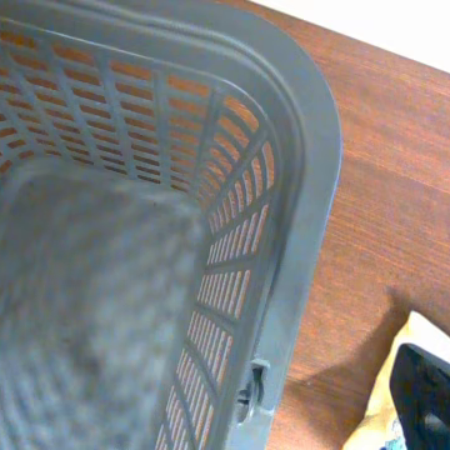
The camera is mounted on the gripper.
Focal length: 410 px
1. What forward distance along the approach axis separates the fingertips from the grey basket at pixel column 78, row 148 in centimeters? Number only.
30.9
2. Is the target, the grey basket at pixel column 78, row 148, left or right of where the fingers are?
left
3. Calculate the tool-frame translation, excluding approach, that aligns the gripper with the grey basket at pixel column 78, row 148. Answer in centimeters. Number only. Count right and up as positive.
(-11.2, -3.1)
